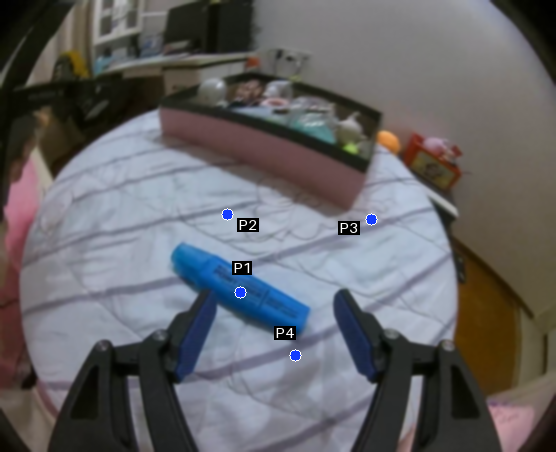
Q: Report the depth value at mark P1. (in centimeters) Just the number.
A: 12.8
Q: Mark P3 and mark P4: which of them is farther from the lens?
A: mark P3
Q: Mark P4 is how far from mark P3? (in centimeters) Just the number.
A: 14.9
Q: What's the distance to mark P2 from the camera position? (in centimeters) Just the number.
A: 17.9
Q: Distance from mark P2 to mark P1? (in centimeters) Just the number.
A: 7.6
